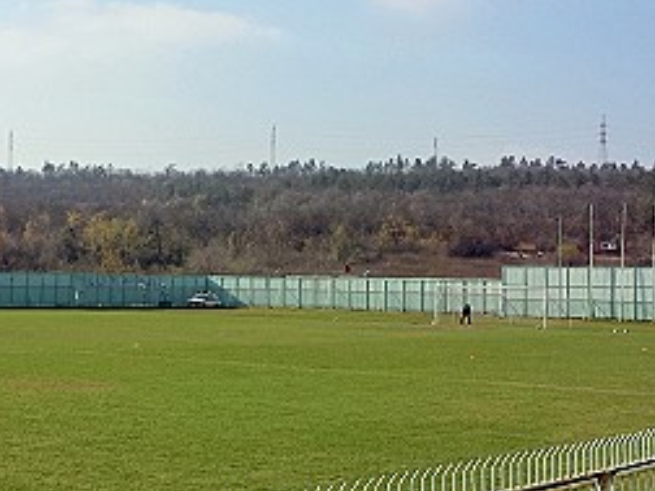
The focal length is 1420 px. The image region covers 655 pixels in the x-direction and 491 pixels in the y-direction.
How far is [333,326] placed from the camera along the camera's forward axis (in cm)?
6520

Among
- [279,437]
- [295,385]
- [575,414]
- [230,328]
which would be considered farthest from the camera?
[230,328]

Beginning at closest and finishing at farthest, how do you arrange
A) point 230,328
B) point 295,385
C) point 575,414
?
1. point 575,414
2. point 295,385
3. point 230,328

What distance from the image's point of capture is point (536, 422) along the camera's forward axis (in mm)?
22137

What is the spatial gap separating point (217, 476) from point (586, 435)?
292 inches

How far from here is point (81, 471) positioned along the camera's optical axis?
15.0 meters

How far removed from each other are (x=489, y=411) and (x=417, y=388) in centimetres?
476

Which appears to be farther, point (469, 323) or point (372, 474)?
point (469, 323)

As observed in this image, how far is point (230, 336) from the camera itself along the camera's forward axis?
5015 centimetres

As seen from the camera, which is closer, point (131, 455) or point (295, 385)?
point (131, 455)

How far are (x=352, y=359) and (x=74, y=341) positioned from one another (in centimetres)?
1012

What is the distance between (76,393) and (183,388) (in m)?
2.51

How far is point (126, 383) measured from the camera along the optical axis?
27.4m

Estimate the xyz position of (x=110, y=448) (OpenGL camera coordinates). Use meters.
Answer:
(-2.63, -2.46, -17.08)

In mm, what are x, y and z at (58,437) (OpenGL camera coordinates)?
(-3452, -2480, -18035)

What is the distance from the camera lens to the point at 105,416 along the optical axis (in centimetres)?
2078

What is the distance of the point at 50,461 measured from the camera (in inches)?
621

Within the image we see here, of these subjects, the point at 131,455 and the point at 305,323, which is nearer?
the point at 131,455

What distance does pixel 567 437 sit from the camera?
20.0 m

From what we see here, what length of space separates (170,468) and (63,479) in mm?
1341

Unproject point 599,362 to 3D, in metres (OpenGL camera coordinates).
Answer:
(7.24, -3.15, -39.29)

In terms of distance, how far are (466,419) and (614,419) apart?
2.48m

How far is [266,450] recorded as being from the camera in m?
17.2
